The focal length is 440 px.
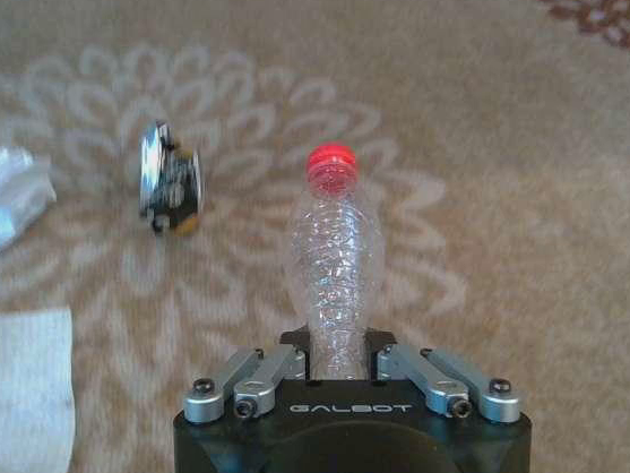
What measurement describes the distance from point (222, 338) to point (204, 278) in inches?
1.74

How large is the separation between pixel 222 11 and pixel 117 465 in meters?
0.459

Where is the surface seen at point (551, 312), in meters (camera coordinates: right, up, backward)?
(0.162, -0.052, -0.301)

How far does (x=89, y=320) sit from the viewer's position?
0.854 ft

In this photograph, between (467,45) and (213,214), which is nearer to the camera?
(213,214)

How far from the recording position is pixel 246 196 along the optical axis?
33.3cm

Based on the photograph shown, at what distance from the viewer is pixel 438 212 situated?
0.346 m

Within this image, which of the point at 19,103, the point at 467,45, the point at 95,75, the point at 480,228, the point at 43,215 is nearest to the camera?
the point at 43,215

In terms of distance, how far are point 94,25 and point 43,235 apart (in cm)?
27.1

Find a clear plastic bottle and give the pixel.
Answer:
[335, 263]

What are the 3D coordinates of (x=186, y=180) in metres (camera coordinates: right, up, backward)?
(-0.077, 0.034, -0.266)

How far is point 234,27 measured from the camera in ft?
1.566

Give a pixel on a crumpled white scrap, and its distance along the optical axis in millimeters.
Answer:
(0, 197), 273 millimeters

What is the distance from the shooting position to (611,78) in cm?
50.4

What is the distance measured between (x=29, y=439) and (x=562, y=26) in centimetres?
69.1

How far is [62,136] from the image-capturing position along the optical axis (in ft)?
1.148

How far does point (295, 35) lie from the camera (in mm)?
482

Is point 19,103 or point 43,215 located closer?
point 43,215

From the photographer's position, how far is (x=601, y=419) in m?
0.259
